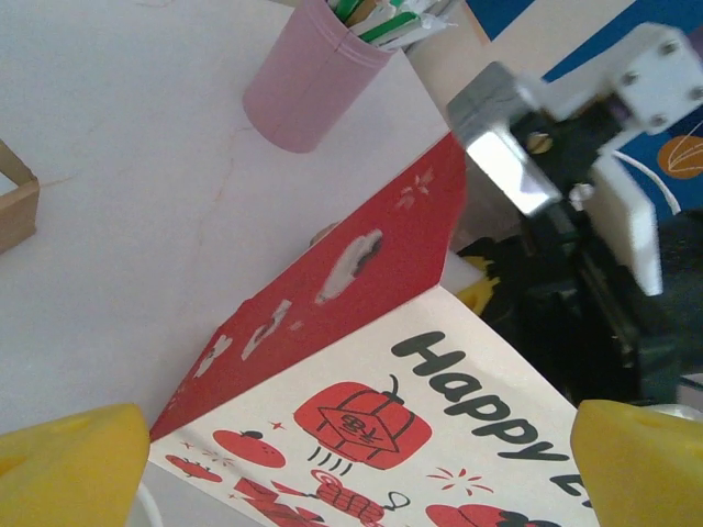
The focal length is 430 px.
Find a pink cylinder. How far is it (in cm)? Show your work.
Position in the image: (319, 66)
Edges: (271, 50), (346, 109)
Apparent size = sqrt((346 - 271)**2 + (109 - 50)**2) = 95 px
Actual size ~ 9.6 cm
Distance = focal length * actual size / apparent size = 430 * 9.6 / 95 = 43.5 cm
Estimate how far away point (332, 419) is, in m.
0.172
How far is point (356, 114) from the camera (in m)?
0.622
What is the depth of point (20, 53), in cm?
35.4
